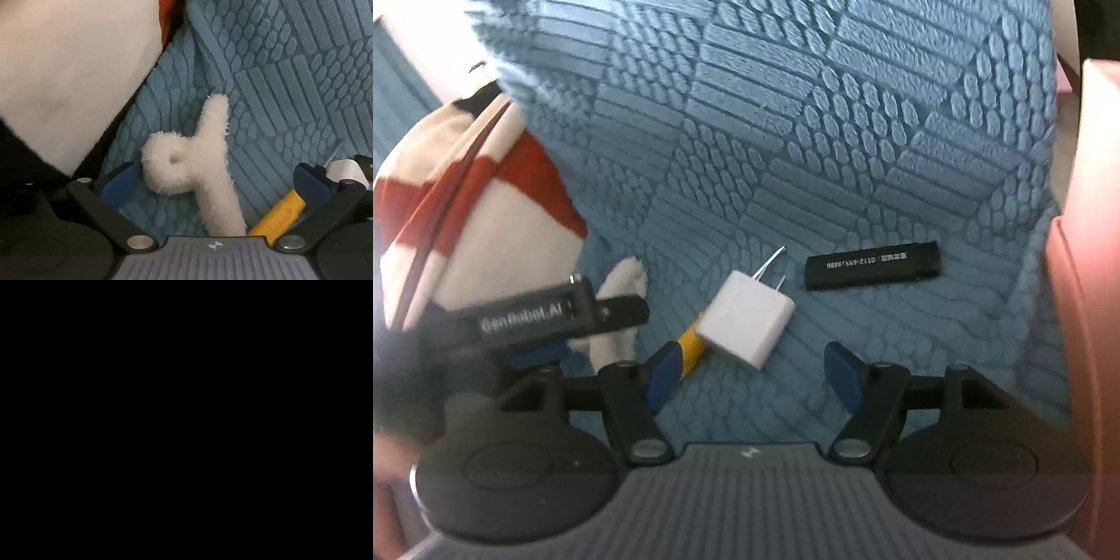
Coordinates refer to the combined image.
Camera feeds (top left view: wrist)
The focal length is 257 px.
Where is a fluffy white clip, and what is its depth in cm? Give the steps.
Position in the image: (197, 168)
Opposite edges: (143, 177), (227, 165)
Apparent span = sqrt((227 - 143)^2 + (177 - 165)^2) = 85 px
Actual span ≈ 5.7 cm
Distance = focal length * actual span / apparent span = 257 * 5.7 / 85 = 17.2 cm
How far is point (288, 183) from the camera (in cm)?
20.1
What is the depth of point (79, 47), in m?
0.104
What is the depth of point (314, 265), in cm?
5.0
